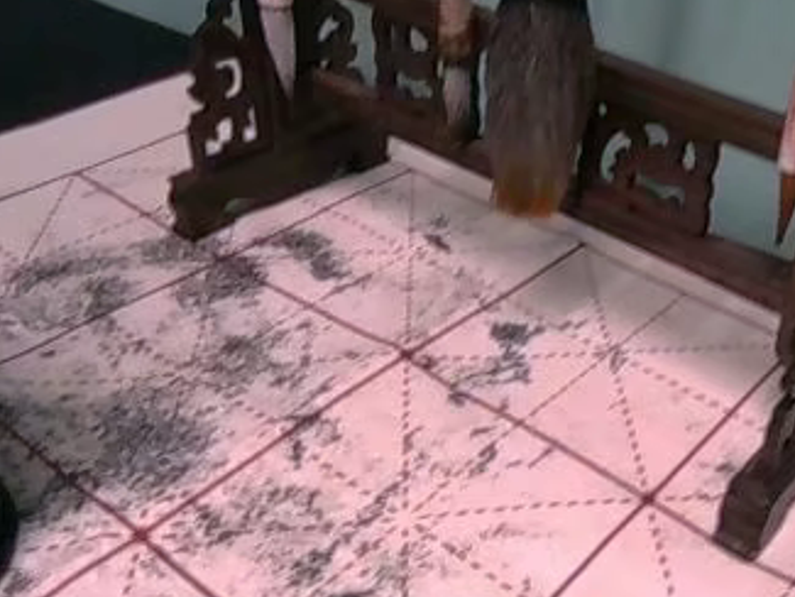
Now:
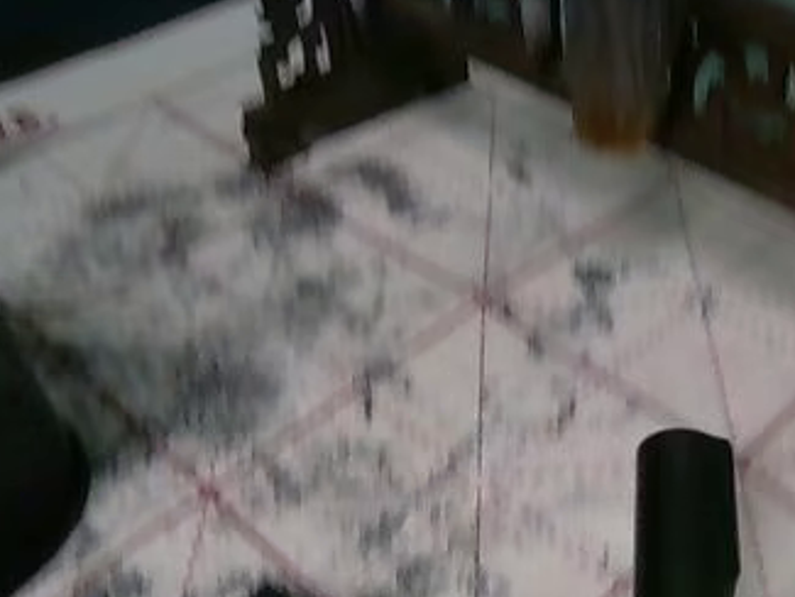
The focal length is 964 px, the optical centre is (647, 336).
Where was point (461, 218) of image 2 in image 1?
[382, 282]
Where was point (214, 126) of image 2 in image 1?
[138, 197]
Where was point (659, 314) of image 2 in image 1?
[572, 366]
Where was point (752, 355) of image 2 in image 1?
[658, 402]
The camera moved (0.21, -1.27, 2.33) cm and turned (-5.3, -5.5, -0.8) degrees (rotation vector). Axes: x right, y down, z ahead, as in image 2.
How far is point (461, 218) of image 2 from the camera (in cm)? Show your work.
Same point in image 1: (382, 282)
Lens distortion: small
Corrected for the turn = (382, 282) rotated by (5.3, 5.5, 0.8) degrees = (479, 191)
Parallax in y = 191 - 218 = -27 px
Pixels from centre = 191 - 336 = -145 px
Depth = (focal length · move down - pixels from centre · move ahead) / parallax = (964 · (-1.27) - (-145) · 2.33) / (-27) = (-1224.28 - (-337.85)) / (-27) = -886.43 / (-27) = 32.8 cm
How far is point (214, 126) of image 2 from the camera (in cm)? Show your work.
Same point in image 1: (138, 197)
Lens distortion: small
Corrected for the turn = (138, 197) rotated by (5.3, 5.5, 0.8) degrees = (246, 106)
Parallax in x = 246 - 214 = 32 px
Pixels from centre = 246 - 647 = -401 px
Depth = (focal length · move right - pixels from centre · move ahead) / parallax = (964 · 0.21 - (-401) · 2.33) / 32 = (202.44 - (-934.33)) / 32 = 1136.77 / 32 = 35.5 cm
